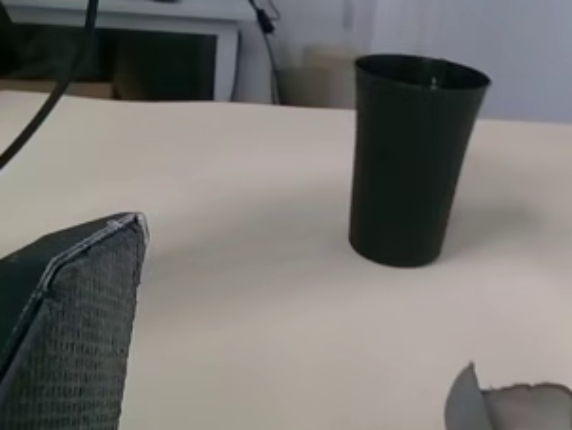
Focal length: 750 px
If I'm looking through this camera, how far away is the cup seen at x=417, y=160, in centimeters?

41.8 cm

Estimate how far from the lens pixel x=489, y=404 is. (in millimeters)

302 mm

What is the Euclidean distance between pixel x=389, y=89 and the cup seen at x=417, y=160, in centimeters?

4.5 cm

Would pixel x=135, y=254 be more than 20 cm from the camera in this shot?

nope

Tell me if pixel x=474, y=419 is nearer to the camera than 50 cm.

yep

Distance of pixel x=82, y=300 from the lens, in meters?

0.079 m

